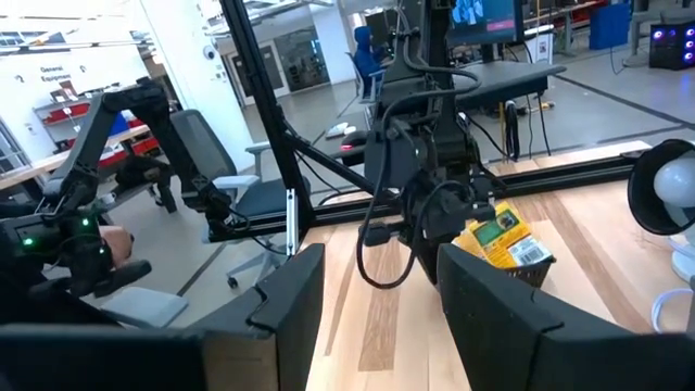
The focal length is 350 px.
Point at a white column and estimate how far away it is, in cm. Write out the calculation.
Pixel: (199, 77)
Edge pixels: (176, 91), (224, 70)
Apparent size = sqrt((224 - 176)**2 + (91 - 70)**2) = 52 px
Real size ~ 56.0 cm
Distance = focal length * real size / apparent size = 350 * 56.0 / 52 = 376.9 cm
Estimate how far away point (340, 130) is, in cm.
131.8
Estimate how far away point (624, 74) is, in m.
4.37
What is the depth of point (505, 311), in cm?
6.8
